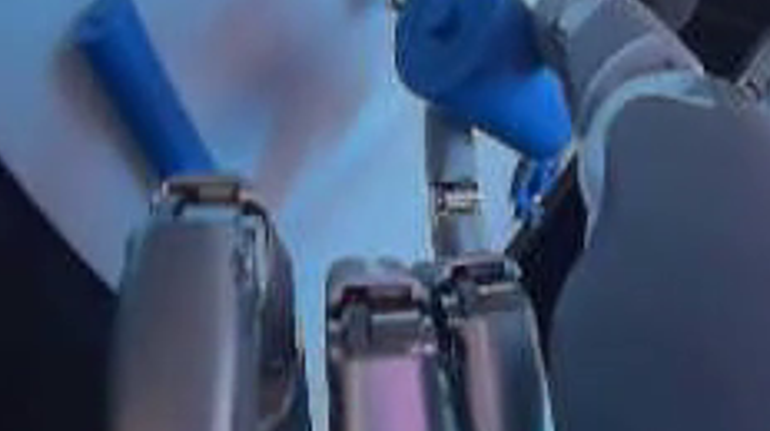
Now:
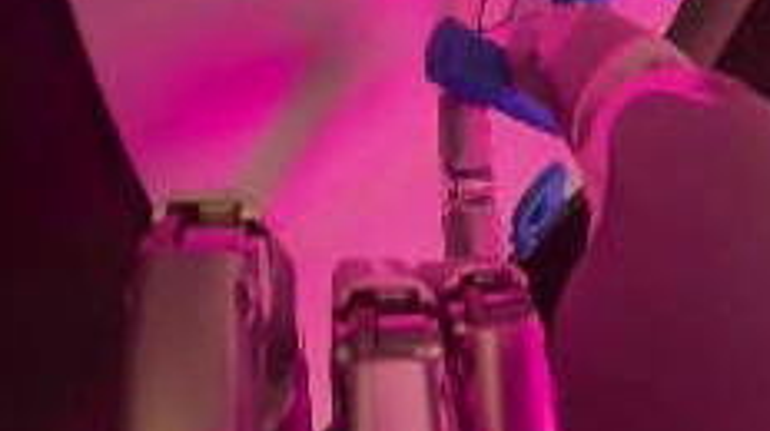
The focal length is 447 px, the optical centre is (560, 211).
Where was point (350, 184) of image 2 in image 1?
[306, 202]
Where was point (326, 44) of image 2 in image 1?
[235, 70]
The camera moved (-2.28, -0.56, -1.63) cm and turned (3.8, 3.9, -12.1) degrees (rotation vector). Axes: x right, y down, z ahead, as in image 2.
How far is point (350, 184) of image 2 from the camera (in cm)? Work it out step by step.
Same point in image 1: (306, 202)
Lens distortion: too large to triangulate
Depth by eye ≈ 16.5 cm
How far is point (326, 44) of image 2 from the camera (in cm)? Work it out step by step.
Same point in image 1: (235, 70)
Lens distortion: too large to triangulate
Depth by eye ≈ 11.8 cm
